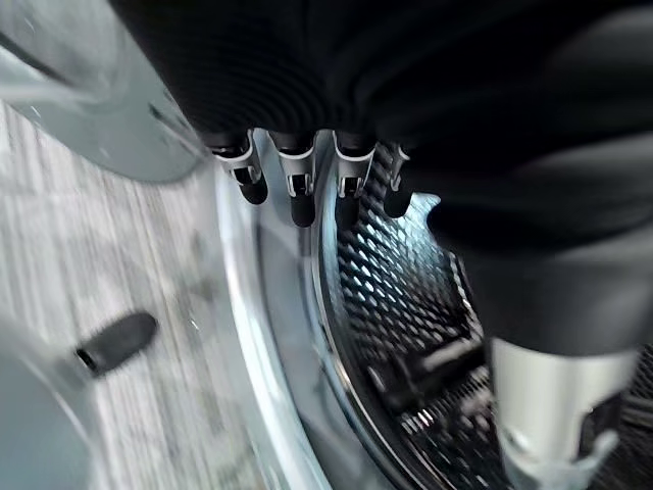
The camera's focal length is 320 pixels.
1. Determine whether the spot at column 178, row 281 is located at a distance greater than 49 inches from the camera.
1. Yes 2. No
2
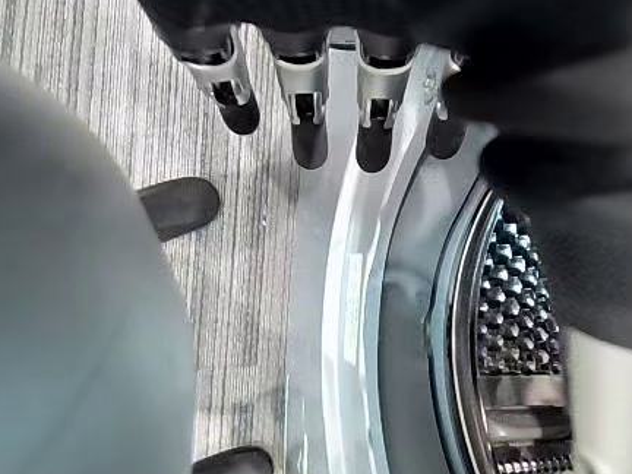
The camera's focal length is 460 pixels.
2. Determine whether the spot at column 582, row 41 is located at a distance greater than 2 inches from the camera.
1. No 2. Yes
2
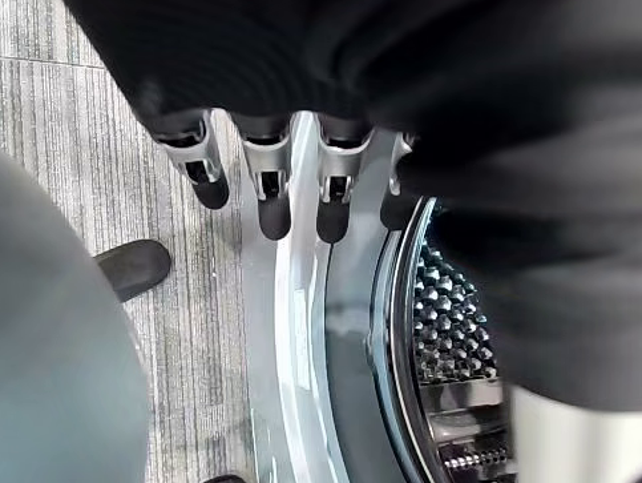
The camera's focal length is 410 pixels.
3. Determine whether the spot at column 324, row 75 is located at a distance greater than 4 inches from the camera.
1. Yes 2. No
2
